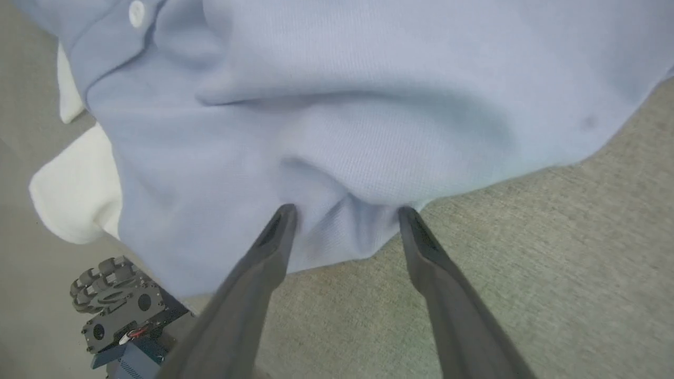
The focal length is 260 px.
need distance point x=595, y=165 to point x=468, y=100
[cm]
6.2
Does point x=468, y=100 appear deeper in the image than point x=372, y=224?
no
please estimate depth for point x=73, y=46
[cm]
15.6
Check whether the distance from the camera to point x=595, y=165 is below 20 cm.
yes
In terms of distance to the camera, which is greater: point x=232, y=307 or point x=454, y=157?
point x=454, y=157
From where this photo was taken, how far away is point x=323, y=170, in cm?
9.8
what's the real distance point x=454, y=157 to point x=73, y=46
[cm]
23.4
